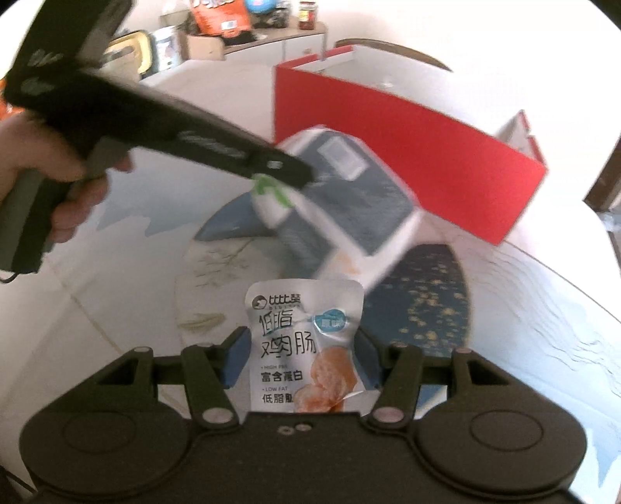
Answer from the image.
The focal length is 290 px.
Compute the depth of the point at column 219, row 73 in camera coordinates.
Answer: roughly 24.2 inches
Compute the depth of the point at column 189, row 274 in camera coordinates.
Answer: roughly 9.9 inches
Compute the depth of the point at column 64, row 346 in camera coordinates.
Answer: roughly 7.7 inches
Compute the depth of the point at column 226, row 254 in camera coordinates.
Answer: roughly 10.6 inches
Compute the depth of the point at column 320, row 437 in camera coordinates.
Answer: roughly 2.0 inches
